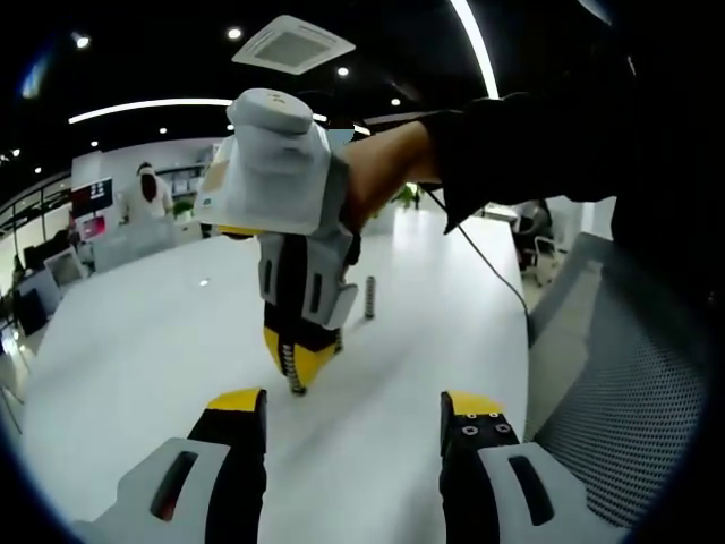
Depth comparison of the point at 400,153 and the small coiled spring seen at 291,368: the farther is the small coiled spring seen at 291,368.
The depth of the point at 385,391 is 8 inches.
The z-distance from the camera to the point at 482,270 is 21 inches.
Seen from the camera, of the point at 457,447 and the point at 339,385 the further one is the point at 339,385.
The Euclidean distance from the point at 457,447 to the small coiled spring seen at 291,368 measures 6 inches.
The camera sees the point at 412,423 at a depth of 7 inches.
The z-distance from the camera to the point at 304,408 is 7 inches.
